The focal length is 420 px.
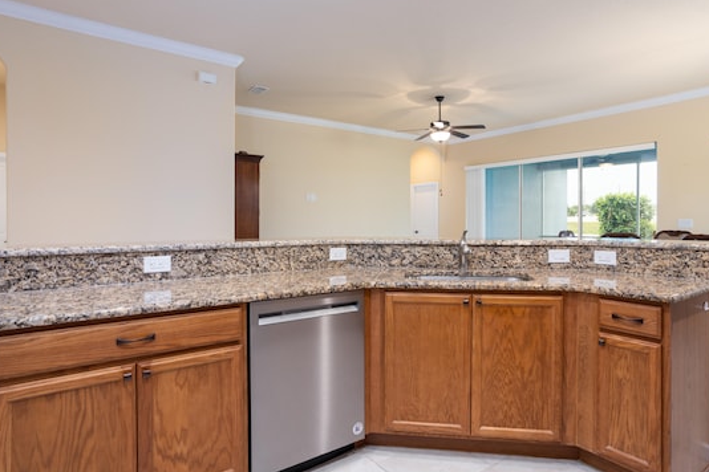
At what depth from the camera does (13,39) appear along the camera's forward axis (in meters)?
3.04

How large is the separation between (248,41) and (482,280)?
287cm

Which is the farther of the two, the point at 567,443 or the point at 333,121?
the point at 333,121

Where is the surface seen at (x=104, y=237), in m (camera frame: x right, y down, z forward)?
(-2.01, 0.01, 3.42)

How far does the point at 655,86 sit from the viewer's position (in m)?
4.71

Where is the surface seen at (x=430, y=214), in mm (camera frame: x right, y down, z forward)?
(1554, -446, 8391)

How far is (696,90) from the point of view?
4829 mm

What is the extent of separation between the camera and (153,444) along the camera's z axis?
5.19 ft

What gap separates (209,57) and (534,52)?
299cm

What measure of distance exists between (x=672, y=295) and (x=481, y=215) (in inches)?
241

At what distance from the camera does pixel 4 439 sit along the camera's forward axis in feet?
4.45

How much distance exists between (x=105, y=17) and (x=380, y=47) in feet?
7.16

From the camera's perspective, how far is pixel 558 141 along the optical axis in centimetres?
633

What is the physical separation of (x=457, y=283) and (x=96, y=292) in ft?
5.32

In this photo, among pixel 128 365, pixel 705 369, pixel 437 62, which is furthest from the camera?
pixel 437 62

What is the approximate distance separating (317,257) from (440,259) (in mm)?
746

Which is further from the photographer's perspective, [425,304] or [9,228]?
[9,228]

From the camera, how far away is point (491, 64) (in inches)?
161

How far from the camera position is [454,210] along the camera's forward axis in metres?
7.90

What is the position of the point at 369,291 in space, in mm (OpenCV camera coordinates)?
(79, 274, 2084)

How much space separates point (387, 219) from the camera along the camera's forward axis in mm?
7209

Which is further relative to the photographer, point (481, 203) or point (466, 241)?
point (481, 203)

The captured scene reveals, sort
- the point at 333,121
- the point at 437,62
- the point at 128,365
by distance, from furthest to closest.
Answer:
the point at 333,121 → the point at 437,62 → the point at 128,365
